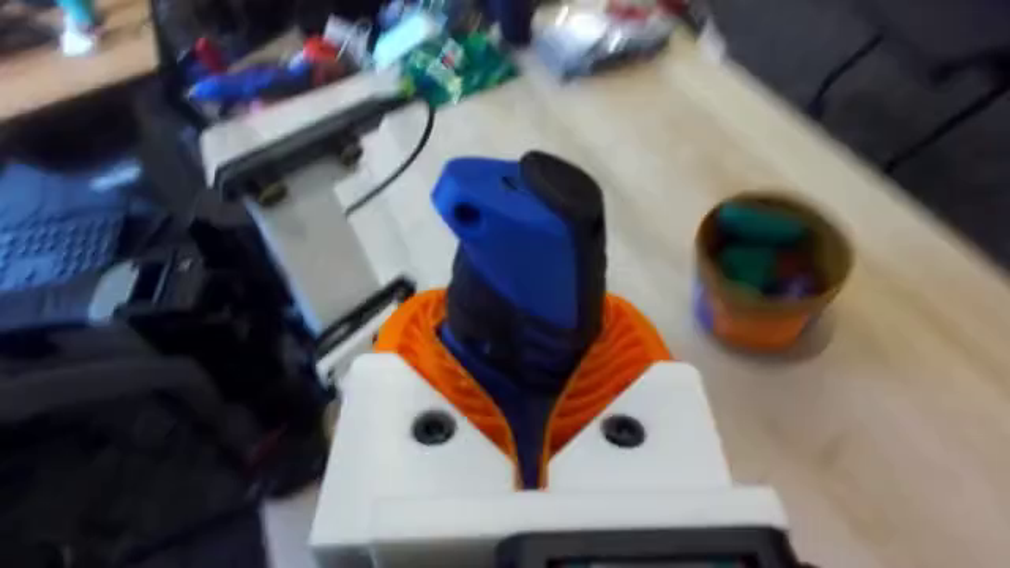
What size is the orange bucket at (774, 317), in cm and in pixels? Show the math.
Physical span ~ 15.9 cm
Edges: (774, 193), (774, 352)
Span in pixels = 352 - 193 = 159 px
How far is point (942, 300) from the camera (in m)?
0.602
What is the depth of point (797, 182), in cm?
73.2
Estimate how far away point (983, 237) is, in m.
1.641
